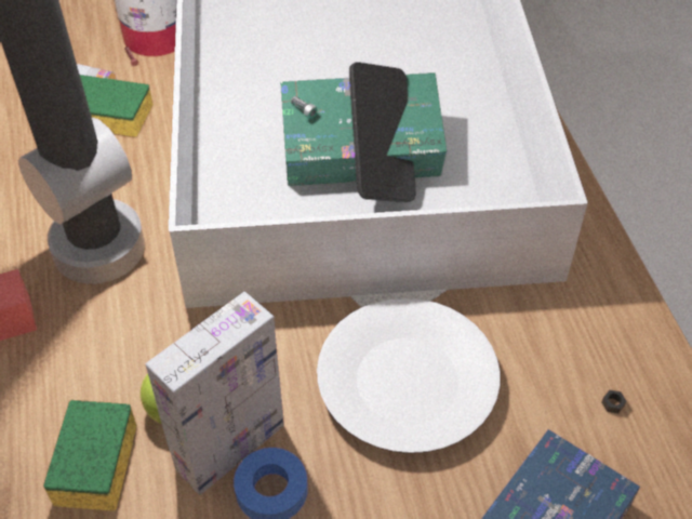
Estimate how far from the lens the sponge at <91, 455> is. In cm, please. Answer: Close to 86.8 centimeters.
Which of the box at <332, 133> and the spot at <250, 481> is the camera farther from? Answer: The box at <332, 133> lies farther out.
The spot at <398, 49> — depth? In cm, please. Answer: I'd say 128.6 centimeters.
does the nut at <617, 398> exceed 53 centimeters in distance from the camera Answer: yes
